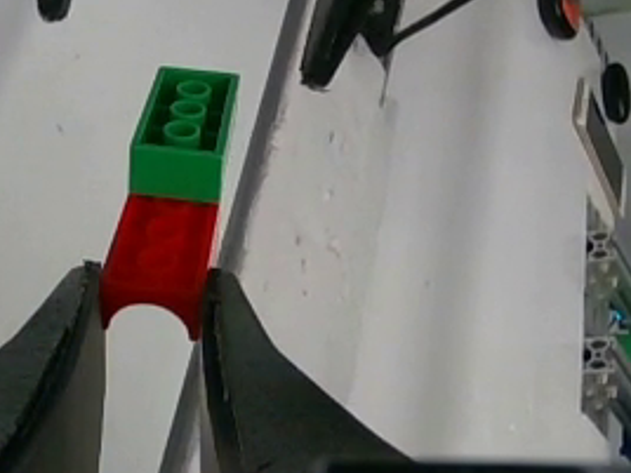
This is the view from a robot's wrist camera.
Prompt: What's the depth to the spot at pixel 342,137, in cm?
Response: 54.4 cm

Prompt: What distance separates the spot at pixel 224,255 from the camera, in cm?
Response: 44.2 cm

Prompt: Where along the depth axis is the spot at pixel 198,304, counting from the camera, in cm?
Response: 13.6 cm

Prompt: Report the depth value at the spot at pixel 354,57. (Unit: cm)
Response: 57.2 cm

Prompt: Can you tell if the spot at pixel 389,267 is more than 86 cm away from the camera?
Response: No

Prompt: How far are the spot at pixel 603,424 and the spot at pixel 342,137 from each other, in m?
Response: 0.522 m

